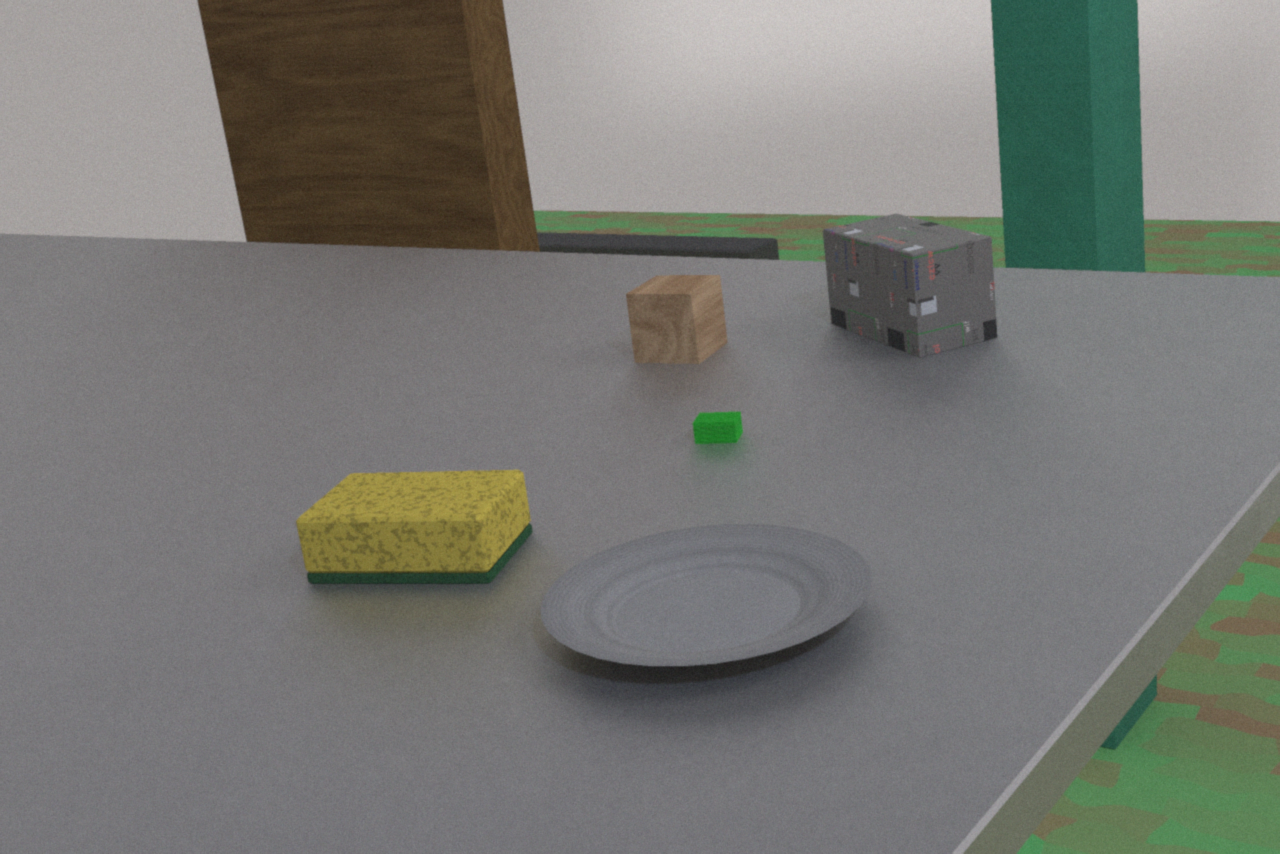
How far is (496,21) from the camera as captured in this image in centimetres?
209.9

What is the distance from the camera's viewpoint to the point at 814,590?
771mm

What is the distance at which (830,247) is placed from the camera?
1.205 metres

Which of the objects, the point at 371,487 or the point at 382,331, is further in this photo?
the point at 382,331

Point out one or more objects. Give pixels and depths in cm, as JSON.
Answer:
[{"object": "plate", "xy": [706, 595], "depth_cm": 79.0}, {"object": "cube", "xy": [677, 319], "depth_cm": 117.3}]

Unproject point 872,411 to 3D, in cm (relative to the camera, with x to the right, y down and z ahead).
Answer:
(14.6, -1.0, 103.0)

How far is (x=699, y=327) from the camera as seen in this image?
117.6 cm

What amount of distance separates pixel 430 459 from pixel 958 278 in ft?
1.243

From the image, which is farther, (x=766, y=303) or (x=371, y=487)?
(x=766, y=303)

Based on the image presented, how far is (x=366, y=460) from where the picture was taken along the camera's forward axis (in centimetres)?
106.4

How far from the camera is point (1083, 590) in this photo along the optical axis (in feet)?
2.471

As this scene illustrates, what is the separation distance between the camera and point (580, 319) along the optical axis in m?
1.342

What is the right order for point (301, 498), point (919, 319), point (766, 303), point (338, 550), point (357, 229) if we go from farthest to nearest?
point (357, 229) → point (766, 303) → point (919, 319) → point (301, 498) → point (338, 550)

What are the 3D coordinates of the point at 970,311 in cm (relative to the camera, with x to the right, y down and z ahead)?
(22.8, -8.0, 113.1)

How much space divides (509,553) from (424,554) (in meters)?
0.047

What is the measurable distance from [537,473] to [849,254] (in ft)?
1.047

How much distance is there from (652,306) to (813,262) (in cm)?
29.3

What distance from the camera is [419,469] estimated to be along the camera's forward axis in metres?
1.034
